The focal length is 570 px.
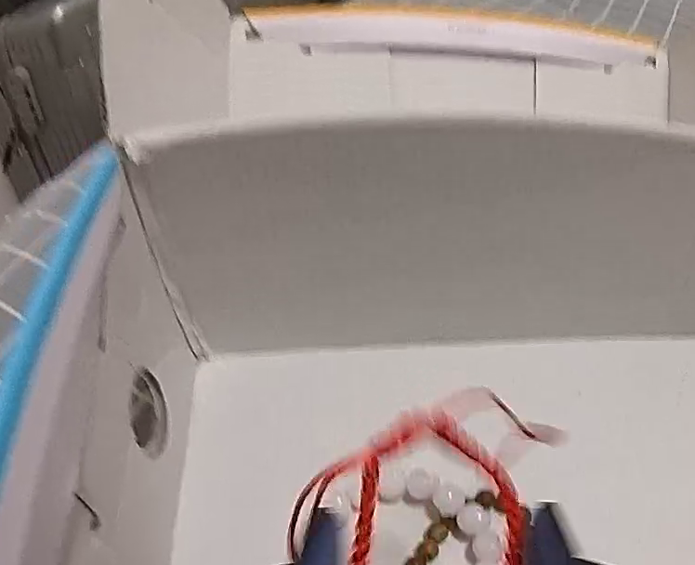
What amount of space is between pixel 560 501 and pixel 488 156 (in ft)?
0.45

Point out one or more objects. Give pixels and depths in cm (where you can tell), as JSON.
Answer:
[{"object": "brown bead bracelet", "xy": [426, 558]}, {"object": "pink-white bead bracelet", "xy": [464, 521]}, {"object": "red braided cord bracelet", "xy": [363, 549]}, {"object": "open white cardboard box", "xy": [491, 262], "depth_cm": 23.3}]

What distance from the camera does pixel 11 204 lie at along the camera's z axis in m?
0.74

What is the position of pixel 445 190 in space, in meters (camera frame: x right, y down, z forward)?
(0.035, -0.034, 0.209)

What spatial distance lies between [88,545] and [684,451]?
23.9 cm

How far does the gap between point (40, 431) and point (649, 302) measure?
0.831 ft

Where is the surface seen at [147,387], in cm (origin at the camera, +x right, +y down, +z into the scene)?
(-7.8, 3.8, 21.0)

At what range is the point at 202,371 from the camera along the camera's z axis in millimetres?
265

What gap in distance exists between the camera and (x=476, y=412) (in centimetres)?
23.9

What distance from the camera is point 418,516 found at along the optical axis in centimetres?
20.4

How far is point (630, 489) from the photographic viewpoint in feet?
0.67

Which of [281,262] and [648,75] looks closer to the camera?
[281,262]

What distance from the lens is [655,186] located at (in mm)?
203

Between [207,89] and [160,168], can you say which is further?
[207,89]

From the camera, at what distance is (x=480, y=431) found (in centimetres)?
23.1

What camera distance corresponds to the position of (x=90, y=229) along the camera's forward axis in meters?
0.17

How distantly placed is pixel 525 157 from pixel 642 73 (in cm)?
29.2

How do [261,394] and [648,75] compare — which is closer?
[261,394]
